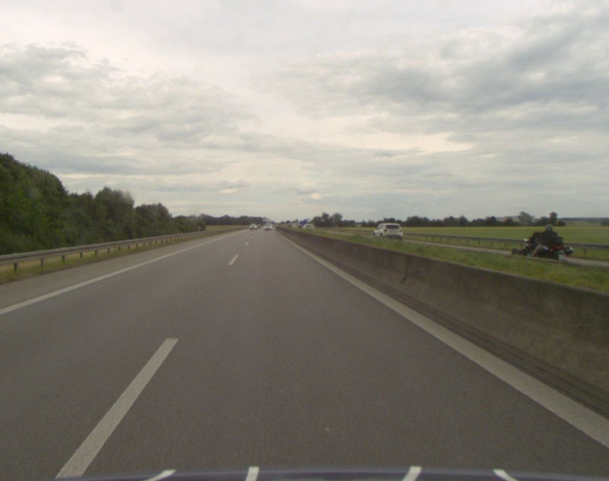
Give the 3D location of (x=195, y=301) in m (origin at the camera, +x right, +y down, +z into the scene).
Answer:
(-2.46, 1.33, 10.34)

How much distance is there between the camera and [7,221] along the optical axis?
53330 mm

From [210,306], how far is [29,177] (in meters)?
79.9

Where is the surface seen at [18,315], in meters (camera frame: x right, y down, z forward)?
(-5.57, 1.47, 8.74)

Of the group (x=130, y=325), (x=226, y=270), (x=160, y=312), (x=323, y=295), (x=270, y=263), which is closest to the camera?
(x=130, y=325)

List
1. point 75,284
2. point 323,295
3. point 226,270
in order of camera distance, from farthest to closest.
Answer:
point 226,270 → point 75,284 → point 323,295

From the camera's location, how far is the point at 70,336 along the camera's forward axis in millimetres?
7105

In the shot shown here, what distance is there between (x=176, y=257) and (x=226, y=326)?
16.5m

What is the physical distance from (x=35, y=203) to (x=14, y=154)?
20.9m

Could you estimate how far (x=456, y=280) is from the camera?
25.1 ft

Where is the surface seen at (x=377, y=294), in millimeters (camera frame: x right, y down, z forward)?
(1536, 1210, 10917)

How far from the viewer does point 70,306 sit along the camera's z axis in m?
9.66

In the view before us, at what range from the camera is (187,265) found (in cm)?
1856

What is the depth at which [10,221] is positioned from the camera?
53702mm

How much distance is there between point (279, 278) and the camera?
14.4m

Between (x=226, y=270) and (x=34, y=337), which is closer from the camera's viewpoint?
(x=34, y=337)

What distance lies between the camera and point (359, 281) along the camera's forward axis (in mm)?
13268

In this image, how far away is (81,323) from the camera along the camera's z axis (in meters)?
8.05

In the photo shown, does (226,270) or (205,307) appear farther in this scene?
(226,270)

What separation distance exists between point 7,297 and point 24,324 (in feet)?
12.8

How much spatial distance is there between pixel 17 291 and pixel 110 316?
5.51 m

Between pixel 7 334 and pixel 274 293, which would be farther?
pixel 274 293

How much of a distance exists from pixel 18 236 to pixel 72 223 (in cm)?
2047
